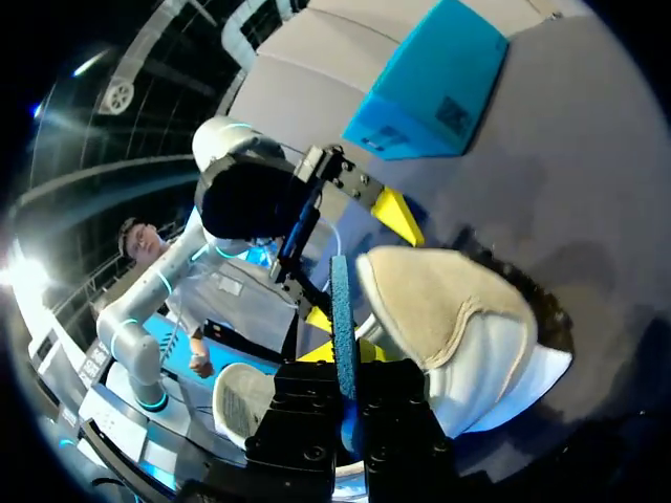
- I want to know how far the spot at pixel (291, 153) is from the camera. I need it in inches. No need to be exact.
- about 64 inches
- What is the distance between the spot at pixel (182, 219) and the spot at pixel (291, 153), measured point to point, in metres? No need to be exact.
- about 5.73 metres
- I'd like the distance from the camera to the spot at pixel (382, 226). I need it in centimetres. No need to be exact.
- about 41 centimetres
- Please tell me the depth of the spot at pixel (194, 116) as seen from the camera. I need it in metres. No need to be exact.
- about 3.70 metres
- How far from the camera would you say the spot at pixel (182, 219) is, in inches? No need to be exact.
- about 202 inches
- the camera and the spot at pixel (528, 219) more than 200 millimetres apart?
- no
